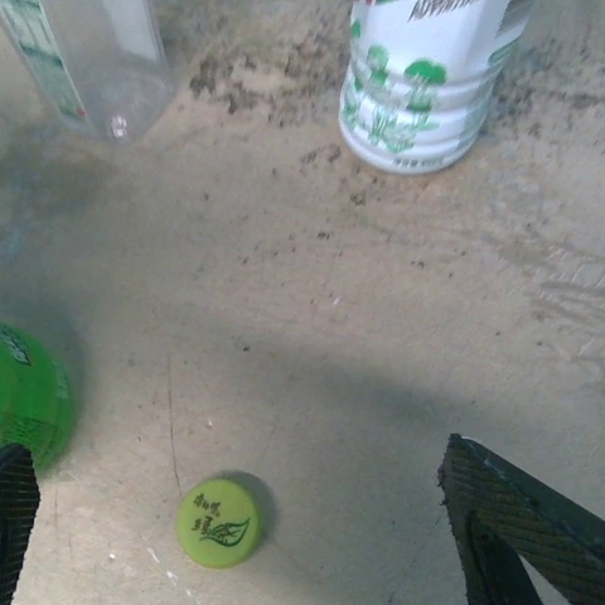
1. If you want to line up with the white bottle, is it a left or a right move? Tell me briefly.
The white bottle is positioned to the gripper's right.
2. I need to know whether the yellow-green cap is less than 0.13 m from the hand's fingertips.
Yes.
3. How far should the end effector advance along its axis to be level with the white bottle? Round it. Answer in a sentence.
The fingertips would draw level with the white bottle after a forward move of 0.13 m.
